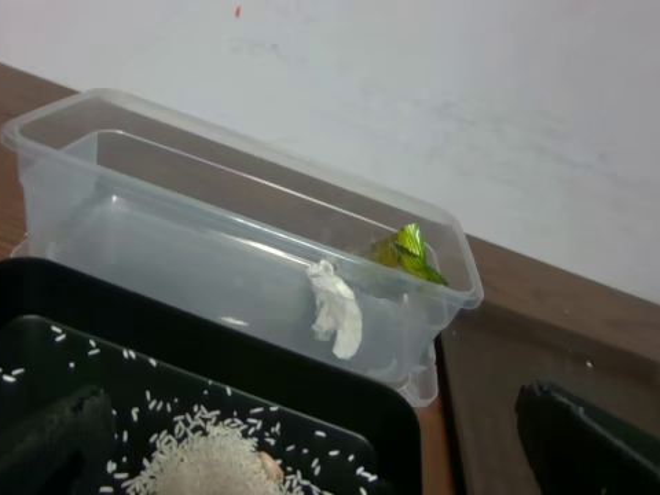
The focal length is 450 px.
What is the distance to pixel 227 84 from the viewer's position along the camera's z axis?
1.826 ft

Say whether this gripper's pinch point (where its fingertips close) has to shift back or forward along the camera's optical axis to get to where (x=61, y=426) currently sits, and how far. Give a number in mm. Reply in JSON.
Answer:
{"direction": "back", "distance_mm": 19}

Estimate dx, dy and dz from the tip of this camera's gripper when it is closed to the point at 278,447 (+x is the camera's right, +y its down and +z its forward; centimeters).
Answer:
(-2.6, 8.3, 16.4)

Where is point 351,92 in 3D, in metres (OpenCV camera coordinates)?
(0.026, -0.189, 0.548)

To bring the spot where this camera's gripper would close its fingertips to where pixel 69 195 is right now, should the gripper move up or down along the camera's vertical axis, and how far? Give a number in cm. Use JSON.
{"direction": "up", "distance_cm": 6.6}

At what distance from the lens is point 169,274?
0.293 metres

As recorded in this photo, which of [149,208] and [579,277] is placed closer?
[149,208]

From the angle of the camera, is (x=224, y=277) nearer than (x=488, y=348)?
Yes

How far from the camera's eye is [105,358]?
0.876 feet

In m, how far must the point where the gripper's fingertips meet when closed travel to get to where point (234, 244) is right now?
0.188

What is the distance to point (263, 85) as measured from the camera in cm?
55.3

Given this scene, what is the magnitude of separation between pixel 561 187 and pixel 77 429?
24.31 inches

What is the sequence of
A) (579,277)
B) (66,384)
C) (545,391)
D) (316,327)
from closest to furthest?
(545,391) → (66,384) → (316,327) → (579,277)

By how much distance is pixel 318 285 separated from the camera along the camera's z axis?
0.281 m

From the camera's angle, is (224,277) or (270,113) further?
(270,113)

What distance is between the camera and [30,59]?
56.6cm

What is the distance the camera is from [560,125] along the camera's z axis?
1.786ft

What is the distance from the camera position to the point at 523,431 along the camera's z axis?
0.094 meters

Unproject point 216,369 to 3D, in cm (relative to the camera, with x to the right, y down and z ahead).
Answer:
(-7.2, 7.7, 27.8)

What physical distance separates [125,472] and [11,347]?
0.104m

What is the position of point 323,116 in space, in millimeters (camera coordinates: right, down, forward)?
(-8, -166, 564)

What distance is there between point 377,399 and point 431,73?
40.2cm

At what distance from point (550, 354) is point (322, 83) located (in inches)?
15.47

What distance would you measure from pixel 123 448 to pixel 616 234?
630 millimetres

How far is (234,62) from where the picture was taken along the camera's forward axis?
21.38 inches

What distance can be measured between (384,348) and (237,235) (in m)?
0.130

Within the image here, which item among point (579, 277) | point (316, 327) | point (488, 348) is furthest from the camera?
point (579, 277)
